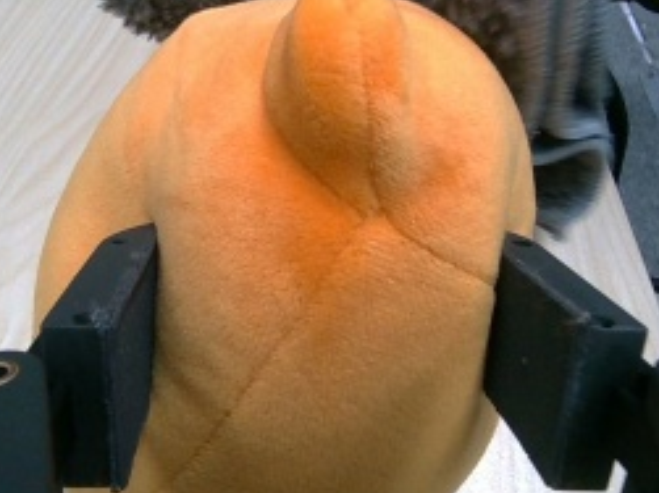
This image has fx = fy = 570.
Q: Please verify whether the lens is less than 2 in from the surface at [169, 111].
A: No
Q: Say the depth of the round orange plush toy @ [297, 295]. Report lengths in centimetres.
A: Its depth is about 7.9 cm.
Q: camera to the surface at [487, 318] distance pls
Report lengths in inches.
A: It's 3.5 in away.
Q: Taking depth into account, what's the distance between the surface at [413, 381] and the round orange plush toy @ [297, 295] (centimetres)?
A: That's roughly 2.0 cm.
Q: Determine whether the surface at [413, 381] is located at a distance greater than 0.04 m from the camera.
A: Yes
